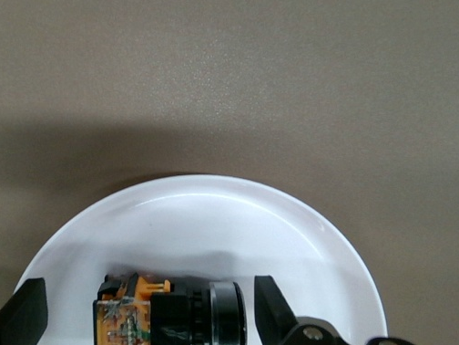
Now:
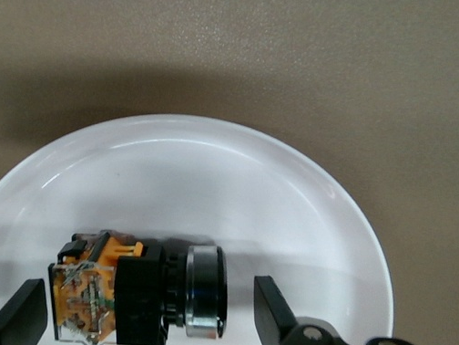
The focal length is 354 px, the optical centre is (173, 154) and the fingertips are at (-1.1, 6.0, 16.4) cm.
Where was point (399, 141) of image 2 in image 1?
[378, 191]
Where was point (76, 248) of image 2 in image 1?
[114, 287]
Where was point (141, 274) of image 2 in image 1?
[172, 308]
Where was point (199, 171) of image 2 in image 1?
[214, 217]
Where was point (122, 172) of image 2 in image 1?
[147, 223]
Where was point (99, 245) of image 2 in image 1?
[132, 284]
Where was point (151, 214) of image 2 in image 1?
[172, 254]
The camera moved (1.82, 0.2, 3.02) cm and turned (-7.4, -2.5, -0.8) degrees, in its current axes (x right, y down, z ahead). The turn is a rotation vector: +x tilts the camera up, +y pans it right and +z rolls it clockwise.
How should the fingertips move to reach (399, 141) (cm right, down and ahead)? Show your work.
In image 1: (378, 191)
Lens distortion: small
Corrected for the turn = (378, 191) rotated by (7.4, 2.5, 0.8) degrees = (398, 149)
Parallax in y = 149 - 141 = 8 px, too small to triangulate
Estimated depth ≈ 14.6 cm
Right of the camera = (x - centre x) · depth / focal length = (399 - 173) · 14.6 / 354 = 9.3 cm
Down from the camera = (y - centre y) · depth / focal length = (141 - 154) · 14.6 / 354 = -0.5 cm
From the fingertips = (right, down, depth) - fingertips = (9.3, -0.5, 14.6) - (-1.1, 6.0, 16.4) = (10.4, -6.5, -1.8) cm
Would closing now pinch that exact spot? no
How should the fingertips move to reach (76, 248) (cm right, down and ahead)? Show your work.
In image 1: (114, 287)
Lens distortion: small
Corrected for the turn = (114, 287) rotated by (7.4, 2.5, 0.8) degrees = (130, 236)
Parallax in x = 130 - 76 = 54 px
Pixels from centre = 130 - 173 = -43 px
Depth = (focal length · move right - pixels from centre · move ahead) / parallax = (354 · 1.82 - (-43) · 3.02) / 54 = (644.28 - (-129.86)) / 54 = 774.14 / 54 = 14.3 cm
Right of the camera = (x - centre x) · depth / focal length = (76 - 173) · 14.3 / 354 = -3.9 cm
Down from the camera = (y - centre y) · depth / focal length = (248 - 154) · 14.3 / 354 = 3.8 cm
From the fingertips = (right, down, depth) - fingertips = (-3.9, 3.8, 14.3) - (-1.1, 6.0, 16.4) = (-2.8, -2.2, -2.1) cm
Would closing now pinch that exact spot? no
